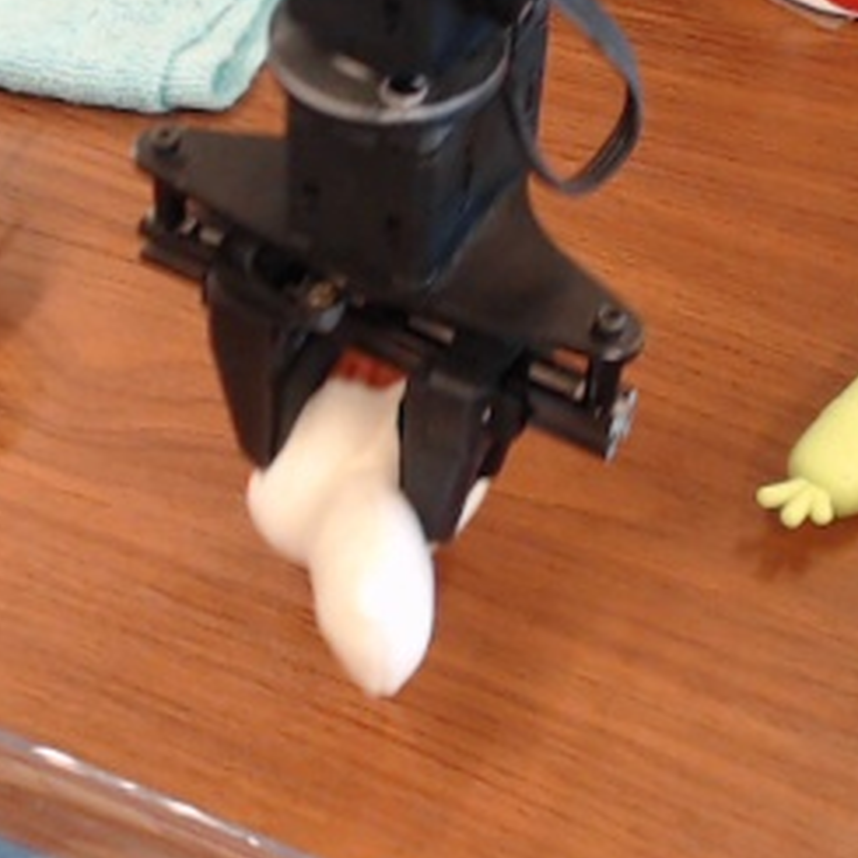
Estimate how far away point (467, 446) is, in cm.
38.8
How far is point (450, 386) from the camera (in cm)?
38.0
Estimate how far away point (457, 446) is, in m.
0.390
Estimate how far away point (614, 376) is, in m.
0.377
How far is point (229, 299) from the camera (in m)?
0.393
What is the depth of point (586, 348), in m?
0.367
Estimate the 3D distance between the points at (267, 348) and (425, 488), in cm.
4.0
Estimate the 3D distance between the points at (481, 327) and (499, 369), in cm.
0.8
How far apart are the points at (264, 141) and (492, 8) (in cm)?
7.8
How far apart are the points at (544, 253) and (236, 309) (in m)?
0.059
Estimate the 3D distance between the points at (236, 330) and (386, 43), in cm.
8.3
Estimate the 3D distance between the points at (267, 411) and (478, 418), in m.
0.051
